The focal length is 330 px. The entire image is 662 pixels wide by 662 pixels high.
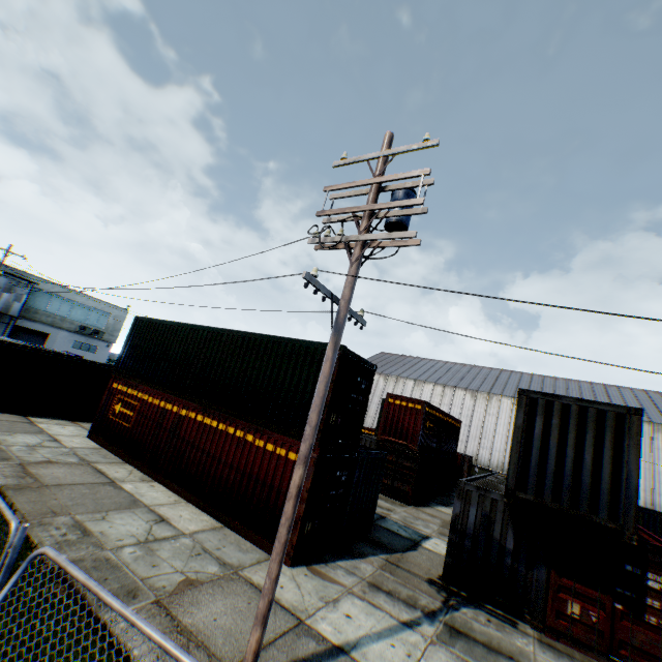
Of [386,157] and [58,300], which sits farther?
[58,300]

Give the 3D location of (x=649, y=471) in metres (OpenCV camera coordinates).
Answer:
(32.31, 14.24, 33.62)

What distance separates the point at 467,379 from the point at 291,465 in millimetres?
45919

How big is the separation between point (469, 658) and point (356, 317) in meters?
7.42

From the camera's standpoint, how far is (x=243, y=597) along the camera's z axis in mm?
6844

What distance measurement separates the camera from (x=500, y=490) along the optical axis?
1181 centimetres

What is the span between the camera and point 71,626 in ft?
17.0

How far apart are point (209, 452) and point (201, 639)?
20.4 ft

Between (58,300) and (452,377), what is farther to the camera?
(452,377)

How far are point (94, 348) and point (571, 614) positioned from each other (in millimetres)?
53371

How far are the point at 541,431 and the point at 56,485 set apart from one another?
13.7m

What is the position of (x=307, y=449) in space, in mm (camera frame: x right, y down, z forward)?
(-388, 1972, 5512)

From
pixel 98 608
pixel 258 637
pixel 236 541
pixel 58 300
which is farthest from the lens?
pixel 58 300

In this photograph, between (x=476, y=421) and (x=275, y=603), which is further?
(x=476, y=421)

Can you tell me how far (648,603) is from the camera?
312 inches

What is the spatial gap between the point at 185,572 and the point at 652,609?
10911mm

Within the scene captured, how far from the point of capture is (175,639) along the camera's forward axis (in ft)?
17.5

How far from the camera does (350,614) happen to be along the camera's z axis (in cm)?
722

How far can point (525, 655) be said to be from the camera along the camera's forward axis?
7484 millimetres

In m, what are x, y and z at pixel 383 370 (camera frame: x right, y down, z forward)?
(8.49, 6.47, 53.78)

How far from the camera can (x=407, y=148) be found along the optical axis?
6469 mm

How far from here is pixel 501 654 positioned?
7273 mm

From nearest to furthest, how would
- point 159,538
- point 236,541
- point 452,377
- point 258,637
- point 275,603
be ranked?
1. point 258,637
2. point 275,603
3. point 159,538
4. point 236,541
5. point 452,377
